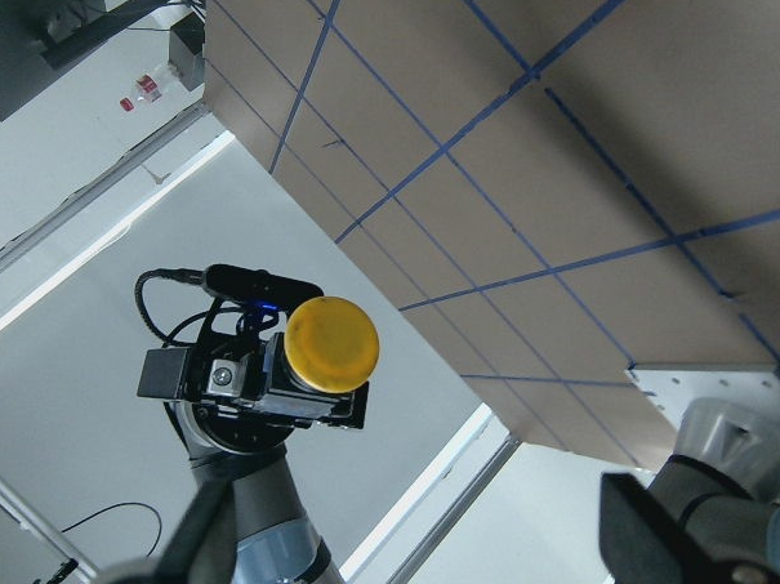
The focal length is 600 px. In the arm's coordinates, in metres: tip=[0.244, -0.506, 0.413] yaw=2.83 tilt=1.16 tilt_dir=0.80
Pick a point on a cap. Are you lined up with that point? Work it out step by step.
Cap: at (331, 338)
Spot straight below the gripper: right of the picture
Gap right in the picture ≈ -0.086 m
Gap up in the picture ≈ -0.112 m
Picture right, in the arm's axes = (cos(yaw), sin(yaw)) = (cos(2.83), sin(2.83)) = (-0.952, 0.307)
Picture up, in the arm's axes = (-sin(yaw), cos(yaw)) = (-0.307, -0.952)
Move = gap right · picture right + gap up · picture up = -0.086 · (-0.952, 0.307) + (-0.112) · (-0.307, -0.952) = (0.116, 0.080) m
Goal = tip + move = (0.244, -0.506) + (0.116, 0.080) = (0.360, -0.426) m
Distance to move = √(0.116² + 0.080²) = 0.141 m
Lined up (within 0.02 m)? 0.141 ≥ 0.02, so no
